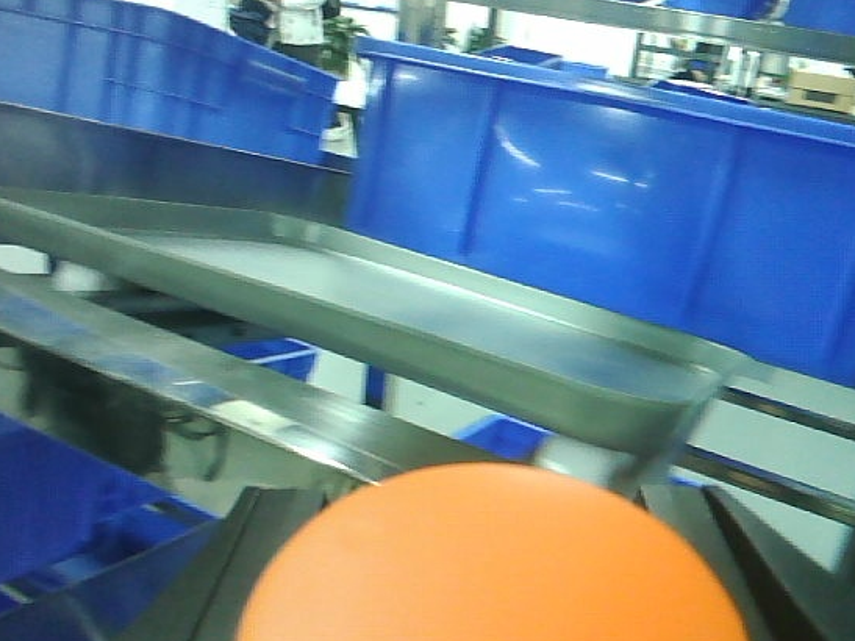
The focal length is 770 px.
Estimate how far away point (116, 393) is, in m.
0.26
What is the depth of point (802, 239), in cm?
54.8
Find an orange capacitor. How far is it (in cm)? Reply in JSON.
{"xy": [493, 596], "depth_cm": 7.4}
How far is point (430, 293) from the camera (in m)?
0.48
